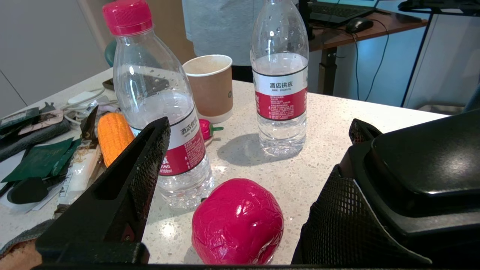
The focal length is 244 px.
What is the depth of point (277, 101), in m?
0.278
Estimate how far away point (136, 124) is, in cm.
20.7
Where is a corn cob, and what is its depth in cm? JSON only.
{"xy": [112, 136], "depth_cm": 33.7}
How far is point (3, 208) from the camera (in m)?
0.313
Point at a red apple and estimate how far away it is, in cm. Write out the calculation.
Pixel: (238, 221)
Opposite edges: (192, 221), (283, 221)
Size in the image = 283 - 192 = 91 px
Actual size ≈ 7.6 cm
Depth = focal length * actual size / size in the image = 244 * 7.6 / 91 = 20.4 cm
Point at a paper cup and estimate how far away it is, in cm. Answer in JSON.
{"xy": [210, 88], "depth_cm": 36.9}
